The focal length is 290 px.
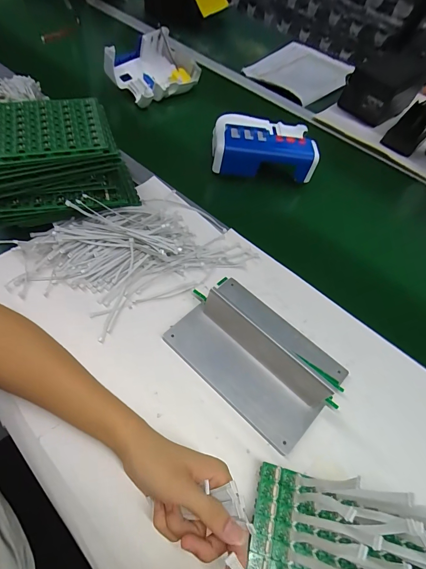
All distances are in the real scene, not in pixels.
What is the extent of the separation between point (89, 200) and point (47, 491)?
382 mm

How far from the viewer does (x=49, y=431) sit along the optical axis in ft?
0.944

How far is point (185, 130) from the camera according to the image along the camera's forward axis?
788 millimetres

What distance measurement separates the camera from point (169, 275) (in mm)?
435

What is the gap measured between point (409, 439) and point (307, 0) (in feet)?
7.007

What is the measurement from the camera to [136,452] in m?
0.238

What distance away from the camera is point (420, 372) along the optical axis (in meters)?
0.398

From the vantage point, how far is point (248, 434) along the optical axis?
0.322m

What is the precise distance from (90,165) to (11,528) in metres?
0.504

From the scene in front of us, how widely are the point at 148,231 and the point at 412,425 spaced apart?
431 millimetres

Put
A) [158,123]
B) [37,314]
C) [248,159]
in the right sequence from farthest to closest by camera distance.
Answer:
[158,123]
[248,159]
[37,314]

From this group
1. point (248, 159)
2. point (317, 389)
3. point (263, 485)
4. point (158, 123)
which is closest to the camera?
point (263, 485)

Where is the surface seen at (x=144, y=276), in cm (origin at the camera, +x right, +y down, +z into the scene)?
(-10.4, -0.8, 42.9)

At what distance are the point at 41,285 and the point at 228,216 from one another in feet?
1.346

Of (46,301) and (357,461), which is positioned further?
(46,301)

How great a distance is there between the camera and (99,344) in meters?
0.356

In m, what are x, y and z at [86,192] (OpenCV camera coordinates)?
(-0.191, -0.132, 0.439)

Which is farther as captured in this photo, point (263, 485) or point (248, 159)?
point (248, 159)

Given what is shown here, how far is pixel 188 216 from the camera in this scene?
20.13 inches

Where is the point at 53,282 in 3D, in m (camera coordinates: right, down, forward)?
(-0.230, 0.000, 0.400)

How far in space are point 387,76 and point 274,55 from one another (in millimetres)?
359

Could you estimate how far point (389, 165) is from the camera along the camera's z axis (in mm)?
755

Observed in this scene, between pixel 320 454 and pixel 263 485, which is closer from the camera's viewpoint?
pixel 263 485
